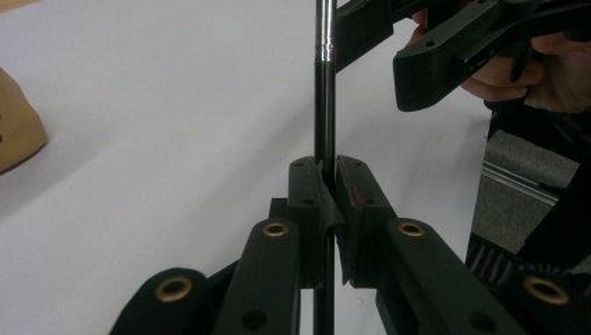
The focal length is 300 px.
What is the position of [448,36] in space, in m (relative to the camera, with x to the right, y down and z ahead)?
(0.041, -0.035, 0.080)

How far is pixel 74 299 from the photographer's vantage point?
160 mm

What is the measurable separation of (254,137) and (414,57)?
0.180 metres

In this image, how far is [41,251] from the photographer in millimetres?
173

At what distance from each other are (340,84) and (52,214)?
10.35 inches

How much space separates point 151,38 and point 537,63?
1.128 ft

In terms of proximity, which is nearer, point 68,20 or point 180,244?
point 180,244

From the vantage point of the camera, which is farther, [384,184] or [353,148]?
[353,148]

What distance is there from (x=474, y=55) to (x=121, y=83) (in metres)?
0.281

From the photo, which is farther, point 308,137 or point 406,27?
point 406,27

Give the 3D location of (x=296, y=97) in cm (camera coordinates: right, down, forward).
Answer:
(0.2, -6.8, 29.2)

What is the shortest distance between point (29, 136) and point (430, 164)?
11.88 inches

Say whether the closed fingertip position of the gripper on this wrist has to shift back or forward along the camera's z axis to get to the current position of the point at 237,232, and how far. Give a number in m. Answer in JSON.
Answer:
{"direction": "forward", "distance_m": 0.084}

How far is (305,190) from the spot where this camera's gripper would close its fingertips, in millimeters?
27

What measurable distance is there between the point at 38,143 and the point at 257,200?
0.524ft

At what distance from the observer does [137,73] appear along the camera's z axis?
0.285m

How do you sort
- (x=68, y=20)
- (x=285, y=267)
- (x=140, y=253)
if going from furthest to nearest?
1. (x=68, y=20)
2. (x=140, y=253)
3. (x=285, y=267)

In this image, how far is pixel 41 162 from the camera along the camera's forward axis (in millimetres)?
210

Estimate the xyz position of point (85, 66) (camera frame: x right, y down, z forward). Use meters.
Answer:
(-0.197, -0.095, 0.282)

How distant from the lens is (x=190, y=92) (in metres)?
0.276

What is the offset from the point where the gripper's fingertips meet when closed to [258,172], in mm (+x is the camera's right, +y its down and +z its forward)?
(-38, -3, 117)

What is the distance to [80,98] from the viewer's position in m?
0.255

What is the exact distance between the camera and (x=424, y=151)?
26.8cm

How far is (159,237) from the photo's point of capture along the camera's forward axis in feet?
0.615

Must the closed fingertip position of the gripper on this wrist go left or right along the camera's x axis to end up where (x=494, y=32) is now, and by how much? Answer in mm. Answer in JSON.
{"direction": "right", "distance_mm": 58}

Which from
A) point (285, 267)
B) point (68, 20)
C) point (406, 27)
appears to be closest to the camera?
point (285, 267)

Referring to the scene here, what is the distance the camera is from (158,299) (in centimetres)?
5.5
